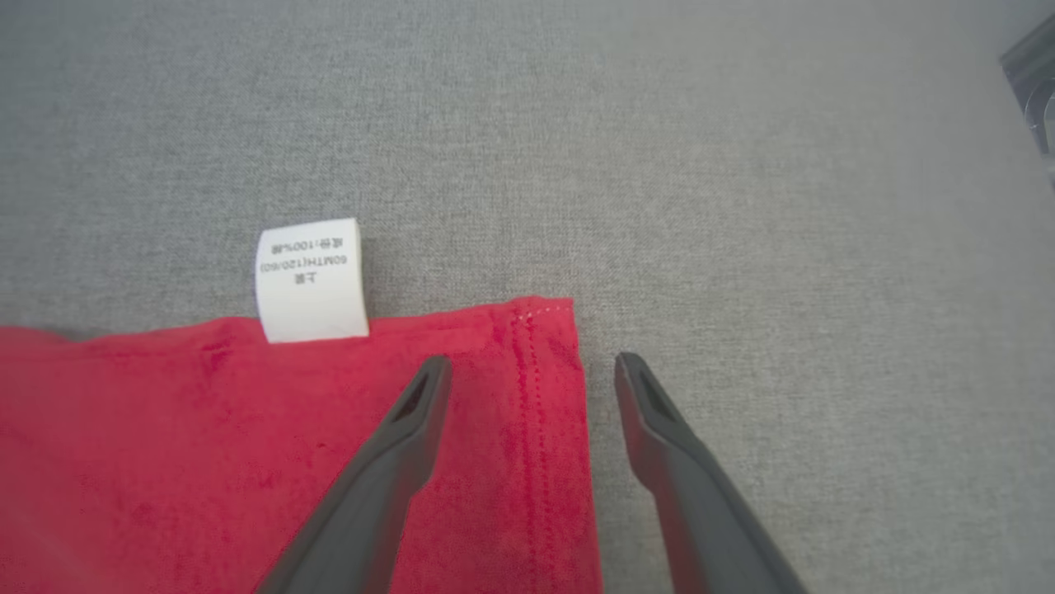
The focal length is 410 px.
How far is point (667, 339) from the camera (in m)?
0.127
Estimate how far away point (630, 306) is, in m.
0.129
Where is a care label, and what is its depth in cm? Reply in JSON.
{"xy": [309, 258], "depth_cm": 10.5}
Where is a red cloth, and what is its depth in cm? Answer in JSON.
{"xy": [185, 431], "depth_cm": 10.5}
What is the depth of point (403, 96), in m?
0.150
